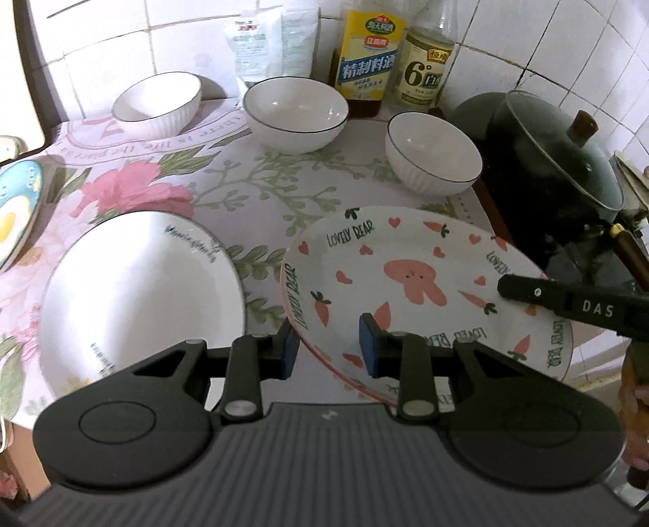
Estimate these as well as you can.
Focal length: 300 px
pixel column 500, row 35 depth from viewpoint (cm) = 33.0
pixel column 232, row 379 range from camera (cm) = 7.2
distance to pixel column 432, row 135 minus distance to pixel column 135, row 305 (cm) = 12.9
camera depth of pixel column 352, row 300 (cm) = 18.6
deeper of pixel column 181, row 78 and pixel column 106, row 247 = pixel column 181, row 78
distance from pixel column 500, row 35 to pixel column 432, row 135 (cm) = 24.5
true distance pixel column 352, row 300 to pixel column 135, row 305 (cm) = 18.6
